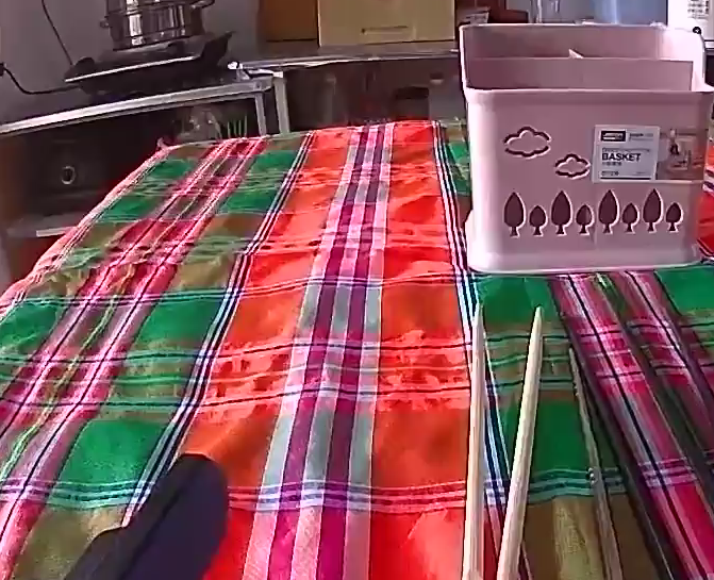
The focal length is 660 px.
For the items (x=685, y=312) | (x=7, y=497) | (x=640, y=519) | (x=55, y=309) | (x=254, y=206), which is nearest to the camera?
(x=640, y=519)

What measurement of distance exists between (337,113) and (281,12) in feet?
1.04

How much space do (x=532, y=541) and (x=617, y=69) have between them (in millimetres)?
290

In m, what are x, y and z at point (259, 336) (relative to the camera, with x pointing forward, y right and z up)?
(0.343, -0.052, -0.025)

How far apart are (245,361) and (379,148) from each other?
374 millimetres

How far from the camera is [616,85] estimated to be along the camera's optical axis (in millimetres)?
365

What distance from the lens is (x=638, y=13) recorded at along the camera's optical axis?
4.517ft

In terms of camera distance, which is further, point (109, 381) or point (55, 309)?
point (55, 309)

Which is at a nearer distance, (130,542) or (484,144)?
(130,542)

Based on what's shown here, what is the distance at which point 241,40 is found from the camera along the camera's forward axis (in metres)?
1.67

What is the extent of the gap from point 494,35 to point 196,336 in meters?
0.27

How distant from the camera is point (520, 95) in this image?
0.34 metres

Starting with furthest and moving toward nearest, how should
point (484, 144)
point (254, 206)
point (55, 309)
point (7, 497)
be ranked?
point (254, 206), point (55, 309), point (484, 144), point (7, 497)

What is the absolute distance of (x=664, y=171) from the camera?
343 mm

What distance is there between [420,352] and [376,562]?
0.422 feet

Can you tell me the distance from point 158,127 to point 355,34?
0.50 m

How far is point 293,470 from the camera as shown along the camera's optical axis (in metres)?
0.25

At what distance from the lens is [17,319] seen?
384 mm

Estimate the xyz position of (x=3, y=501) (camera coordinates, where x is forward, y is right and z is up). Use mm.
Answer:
(242, -156, -89)

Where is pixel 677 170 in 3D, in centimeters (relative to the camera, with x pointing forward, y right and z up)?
(34.1, 18.3, 7.0)

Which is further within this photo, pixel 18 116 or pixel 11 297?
pixel 18 116

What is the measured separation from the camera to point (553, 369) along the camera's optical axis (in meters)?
0.29

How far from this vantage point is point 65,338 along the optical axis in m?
0.36
